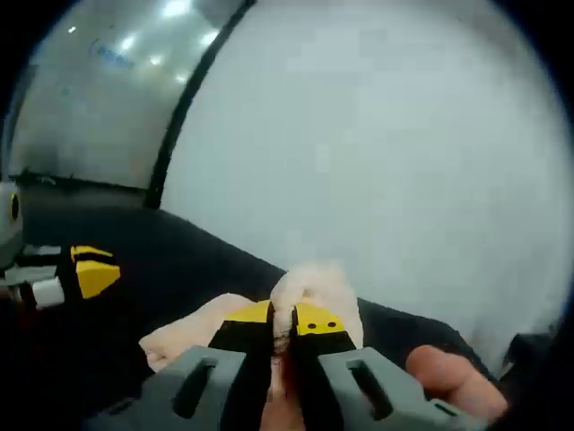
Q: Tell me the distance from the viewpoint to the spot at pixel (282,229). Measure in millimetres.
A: 578
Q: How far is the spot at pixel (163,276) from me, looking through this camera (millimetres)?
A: 283
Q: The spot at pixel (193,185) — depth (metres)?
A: 0.690
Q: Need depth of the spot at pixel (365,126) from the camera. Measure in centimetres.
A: 49.8
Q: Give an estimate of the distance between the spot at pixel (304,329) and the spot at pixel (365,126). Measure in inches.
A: 23.0
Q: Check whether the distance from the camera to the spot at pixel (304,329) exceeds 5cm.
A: yes
